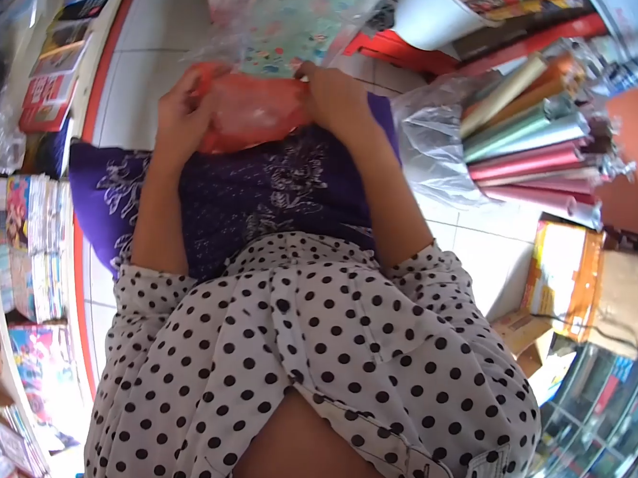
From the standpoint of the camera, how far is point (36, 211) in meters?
0.415

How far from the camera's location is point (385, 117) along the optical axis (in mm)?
448

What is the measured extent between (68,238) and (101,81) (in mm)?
455

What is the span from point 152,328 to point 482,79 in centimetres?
76.5

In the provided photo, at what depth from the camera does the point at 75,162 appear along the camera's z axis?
0.276 m

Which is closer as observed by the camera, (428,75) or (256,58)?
(256,58)

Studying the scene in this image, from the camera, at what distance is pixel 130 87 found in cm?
61.4

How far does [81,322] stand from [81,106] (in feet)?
2.005

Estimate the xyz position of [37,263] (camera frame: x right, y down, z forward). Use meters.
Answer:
(-0.626, 0.059, 0.434)

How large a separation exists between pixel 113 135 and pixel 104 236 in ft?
1.690

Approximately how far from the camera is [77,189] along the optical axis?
0.280 metres

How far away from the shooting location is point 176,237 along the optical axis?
0.340 metres

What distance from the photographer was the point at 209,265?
409 millimetres

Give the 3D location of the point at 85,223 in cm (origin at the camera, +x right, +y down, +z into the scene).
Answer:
(-30.7, -2.1, 30.1)

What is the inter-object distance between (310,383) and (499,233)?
1109 mm

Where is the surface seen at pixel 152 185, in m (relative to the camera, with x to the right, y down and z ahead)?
(-0.190, -0.063, 0.298)

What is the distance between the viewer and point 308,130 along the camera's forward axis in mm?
444

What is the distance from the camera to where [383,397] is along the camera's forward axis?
7.08 inches

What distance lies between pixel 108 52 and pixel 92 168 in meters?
0.581
